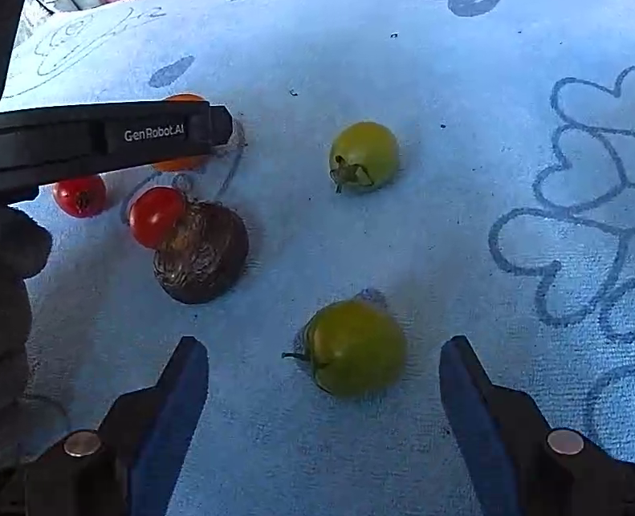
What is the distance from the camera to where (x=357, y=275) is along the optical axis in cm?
17.8

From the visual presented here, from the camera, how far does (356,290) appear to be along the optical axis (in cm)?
17.4

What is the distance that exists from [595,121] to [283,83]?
0.172 m

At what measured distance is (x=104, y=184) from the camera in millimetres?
239

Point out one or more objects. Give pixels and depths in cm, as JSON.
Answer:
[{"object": "brown fruit", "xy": [201, 252], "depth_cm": 17.0}]

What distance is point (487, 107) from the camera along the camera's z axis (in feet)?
0.717

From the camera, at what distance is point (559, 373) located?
13.3 centimetres

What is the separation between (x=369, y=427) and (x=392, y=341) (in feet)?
0.092

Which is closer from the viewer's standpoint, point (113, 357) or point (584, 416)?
point (584, 416)

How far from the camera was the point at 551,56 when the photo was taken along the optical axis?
23.3 cm

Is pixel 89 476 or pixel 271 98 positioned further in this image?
pixel 271 98

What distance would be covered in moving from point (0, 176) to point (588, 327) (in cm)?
17.5

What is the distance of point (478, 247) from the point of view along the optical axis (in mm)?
172

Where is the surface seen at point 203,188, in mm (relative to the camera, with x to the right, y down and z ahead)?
(-55, -33, 231)

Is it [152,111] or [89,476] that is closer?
[89,476]

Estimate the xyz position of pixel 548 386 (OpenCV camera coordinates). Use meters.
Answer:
(0.068, 0.039, 0.132)

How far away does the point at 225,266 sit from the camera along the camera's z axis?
169mm

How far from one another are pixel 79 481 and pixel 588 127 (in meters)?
0.225
